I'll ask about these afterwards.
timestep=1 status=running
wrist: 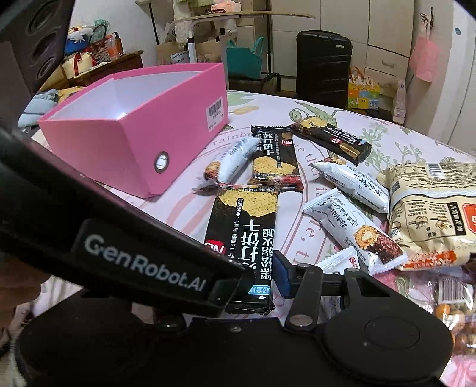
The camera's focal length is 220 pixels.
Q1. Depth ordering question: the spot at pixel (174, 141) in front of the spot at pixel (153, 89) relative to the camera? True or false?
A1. true

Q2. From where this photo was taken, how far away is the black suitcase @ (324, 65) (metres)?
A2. 1.165 m

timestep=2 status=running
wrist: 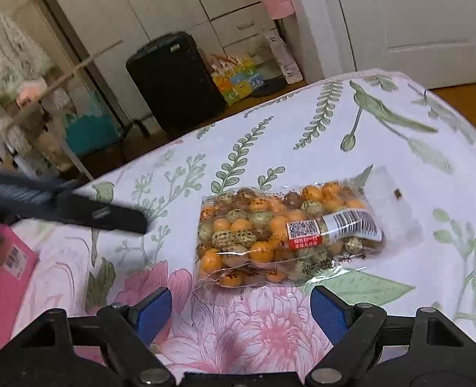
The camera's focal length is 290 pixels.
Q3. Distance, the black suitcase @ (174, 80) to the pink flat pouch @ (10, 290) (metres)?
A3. 1.359 m

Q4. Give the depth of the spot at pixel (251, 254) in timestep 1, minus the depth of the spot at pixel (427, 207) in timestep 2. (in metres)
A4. -0.060 m

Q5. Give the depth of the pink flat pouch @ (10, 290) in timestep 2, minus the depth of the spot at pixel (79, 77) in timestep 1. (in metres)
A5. -0.503 m

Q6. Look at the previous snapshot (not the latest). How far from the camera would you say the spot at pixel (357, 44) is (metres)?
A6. 1.110 m

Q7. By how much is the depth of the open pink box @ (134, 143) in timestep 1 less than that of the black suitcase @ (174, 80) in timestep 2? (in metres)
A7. 1.267 m

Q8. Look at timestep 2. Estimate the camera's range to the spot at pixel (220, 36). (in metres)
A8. 1.568 m

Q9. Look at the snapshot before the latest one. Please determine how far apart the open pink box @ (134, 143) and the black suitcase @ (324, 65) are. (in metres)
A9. 1.475 m

